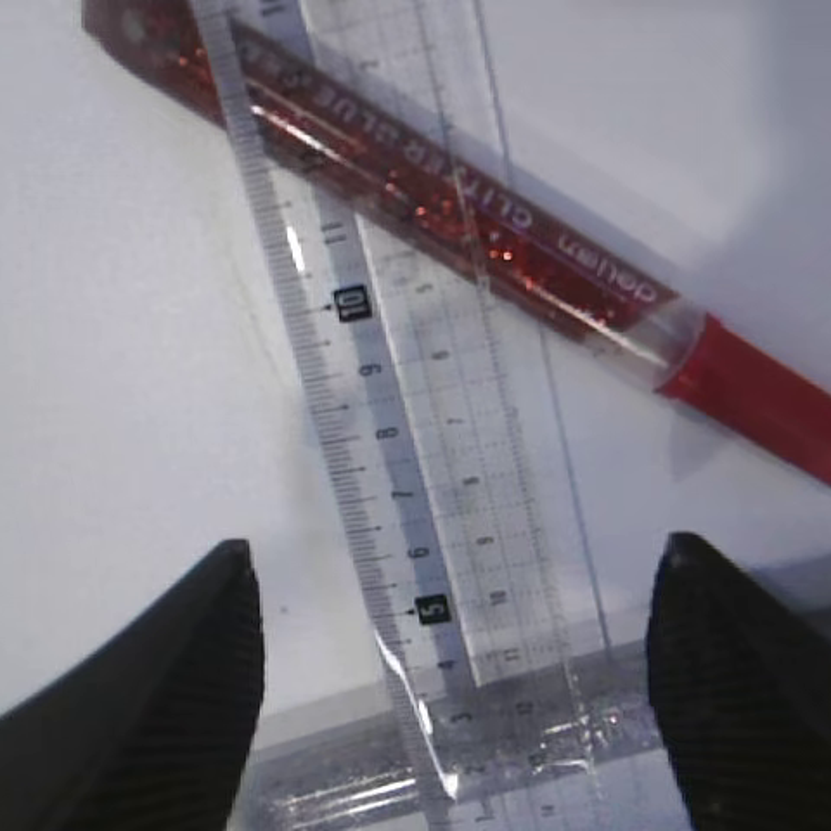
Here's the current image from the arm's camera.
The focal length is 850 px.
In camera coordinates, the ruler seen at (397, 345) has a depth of twelve centimetres.
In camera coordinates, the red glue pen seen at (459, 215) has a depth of twelve centimetres.
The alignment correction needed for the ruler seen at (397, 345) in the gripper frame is one centimetre left and three centimetres up.
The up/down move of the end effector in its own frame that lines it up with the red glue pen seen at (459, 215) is five centimetres up.
